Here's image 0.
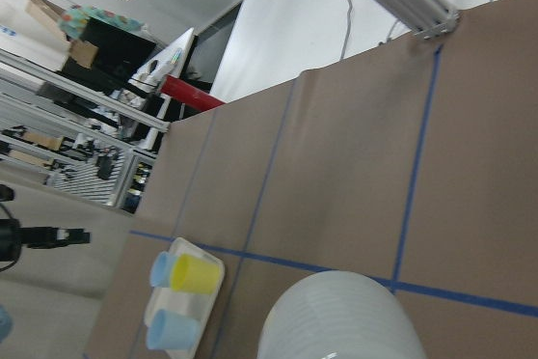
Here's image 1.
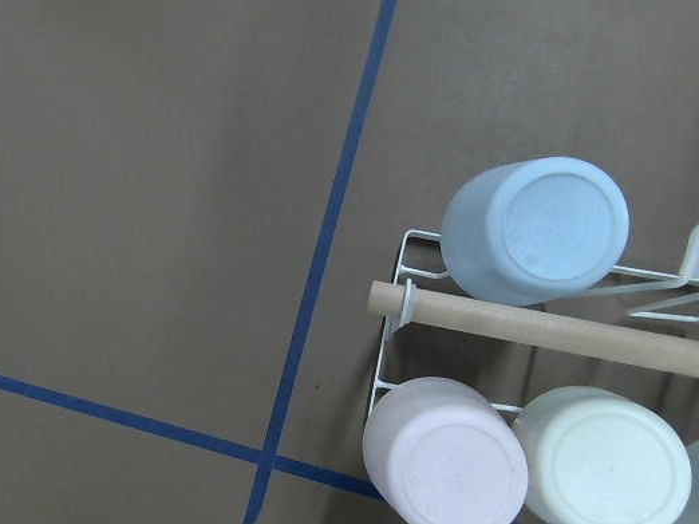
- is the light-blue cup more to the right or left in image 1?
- Right
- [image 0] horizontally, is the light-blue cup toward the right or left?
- Left
